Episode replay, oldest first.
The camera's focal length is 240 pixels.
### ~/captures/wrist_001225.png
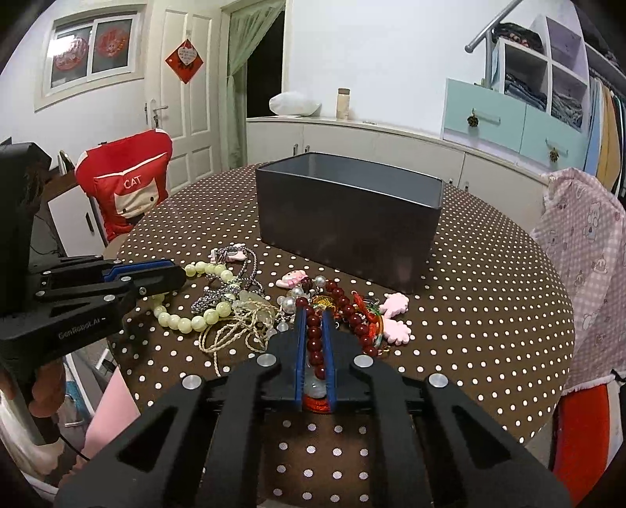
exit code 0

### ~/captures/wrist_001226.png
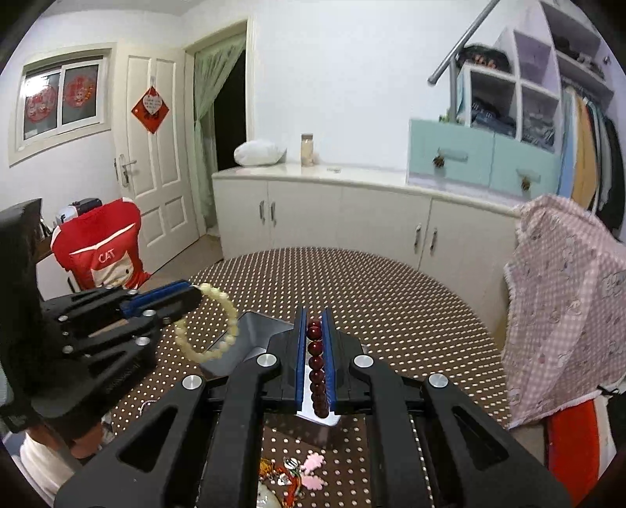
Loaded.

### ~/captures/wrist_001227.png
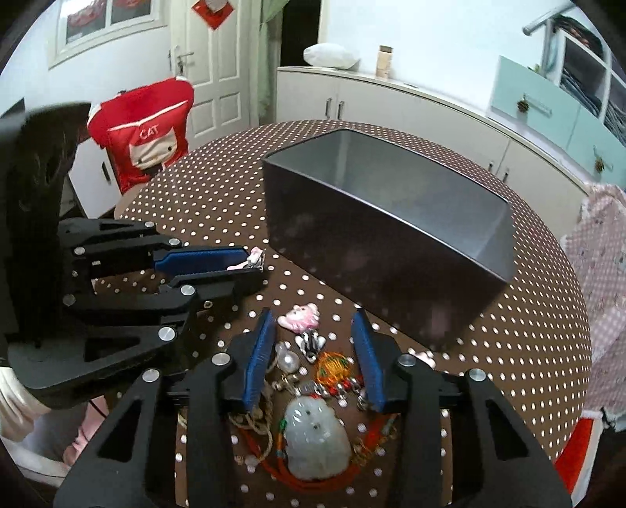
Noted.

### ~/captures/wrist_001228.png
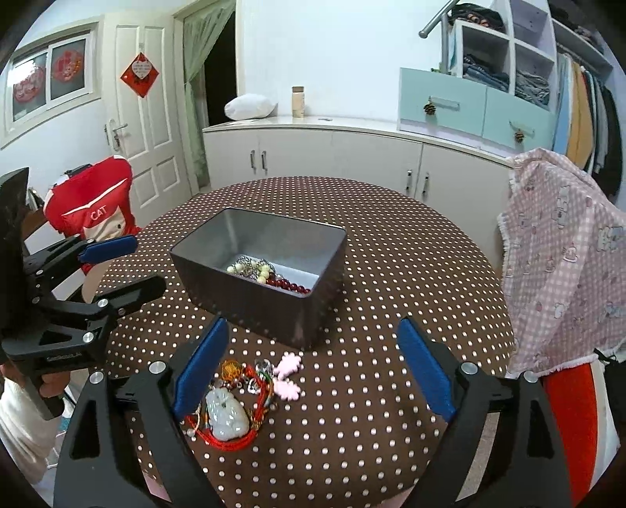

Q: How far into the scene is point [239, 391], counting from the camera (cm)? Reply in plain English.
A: 16.0 centimeters.
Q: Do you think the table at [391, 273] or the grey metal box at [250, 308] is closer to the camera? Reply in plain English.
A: It's the grey metal box.
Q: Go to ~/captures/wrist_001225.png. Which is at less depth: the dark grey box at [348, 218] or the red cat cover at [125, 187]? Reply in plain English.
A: Closer: the dark grey box
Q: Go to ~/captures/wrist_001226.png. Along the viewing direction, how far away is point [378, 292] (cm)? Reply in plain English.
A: 39.9 centimeters or so.
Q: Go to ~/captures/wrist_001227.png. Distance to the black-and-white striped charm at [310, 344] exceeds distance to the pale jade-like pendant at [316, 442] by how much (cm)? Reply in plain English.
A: The gap is 3.7 centimeters.
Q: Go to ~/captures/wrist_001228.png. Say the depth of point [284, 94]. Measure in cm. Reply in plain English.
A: It's roughly 130.7 centimeters from the lens.
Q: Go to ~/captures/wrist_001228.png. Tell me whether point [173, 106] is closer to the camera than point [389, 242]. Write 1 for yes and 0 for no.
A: 0
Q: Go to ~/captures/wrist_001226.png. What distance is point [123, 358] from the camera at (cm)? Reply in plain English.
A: About 8.3 centimeters.
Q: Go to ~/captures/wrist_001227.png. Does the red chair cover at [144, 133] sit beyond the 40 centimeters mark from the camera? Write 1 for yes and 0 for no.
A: 1
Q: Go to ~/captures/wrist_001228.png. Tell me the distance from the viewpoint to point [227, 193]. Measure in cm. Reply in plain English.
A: 46.3 centimeters, roughly.
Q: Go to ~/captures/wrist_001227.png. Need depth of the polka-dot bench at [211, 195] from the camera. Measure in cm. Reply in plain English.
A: The camera is 21.2 centimeters from the polka-dot bench at [211, 195].
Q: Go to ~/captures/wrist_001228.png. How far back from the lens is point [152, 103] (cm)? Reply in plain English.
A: Somewhere near 138.1 centimeters.
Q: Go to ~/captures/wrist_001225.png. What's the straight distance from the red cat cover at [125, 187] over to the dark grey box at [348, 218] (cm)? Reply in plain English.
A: Around 96.9 centimeters.
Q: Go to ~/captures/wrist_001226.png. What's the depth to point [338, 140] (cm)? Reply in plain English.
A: 132.8 centimeters, roughly.
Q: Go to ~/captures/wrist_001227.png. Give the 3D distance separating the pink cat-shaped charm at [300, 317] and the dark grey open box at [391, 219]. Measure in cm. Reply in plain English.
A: approx 7.0 centimeters
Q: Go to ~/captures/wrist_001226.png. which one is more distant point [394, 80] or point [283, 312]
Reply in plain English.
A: Point [394, 80] lies farther out.
